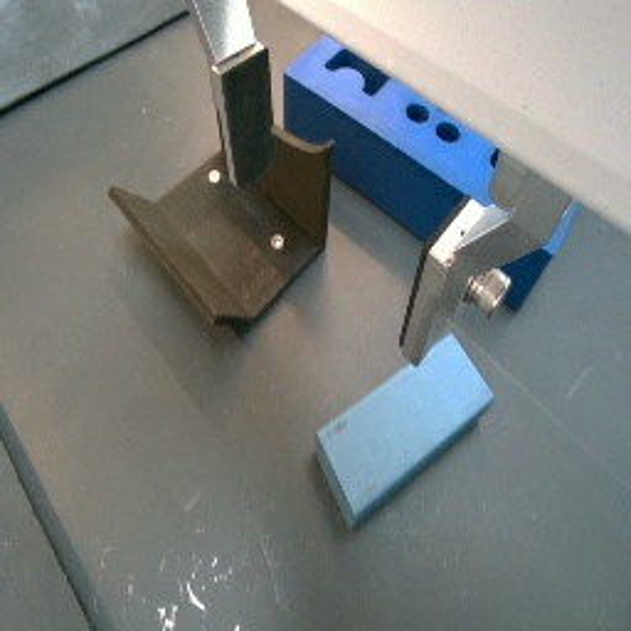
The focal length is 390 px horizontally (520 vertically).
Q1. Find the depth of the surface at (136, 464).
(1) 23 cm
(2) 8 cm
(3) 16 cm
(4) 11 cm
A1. (1) 23 cm

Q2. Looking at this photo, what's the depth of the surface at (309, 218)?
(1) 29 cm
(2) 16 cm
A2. (1) 29 cm

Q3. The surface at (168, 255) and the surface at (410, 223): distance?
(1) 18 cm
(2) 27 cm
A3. (1) 18 cm

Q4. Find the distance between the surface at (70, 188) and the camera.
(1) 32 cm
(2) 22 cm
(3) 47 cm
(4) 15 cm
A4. (1) 32 cm

